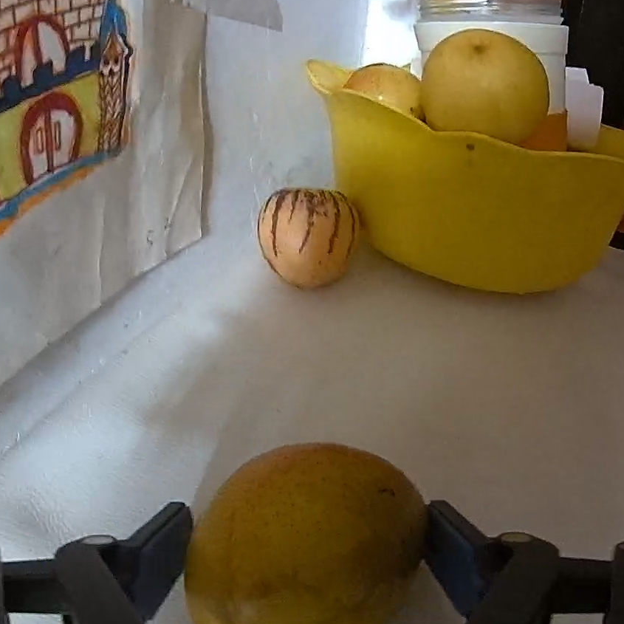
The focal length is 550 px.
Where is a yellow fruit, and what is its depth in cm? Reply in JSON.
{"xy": [306, 549], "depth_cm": 10.6}
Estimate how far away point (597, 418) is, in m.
0.221
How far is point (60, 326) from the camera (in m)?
0.183
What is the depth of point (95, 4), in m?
0.140
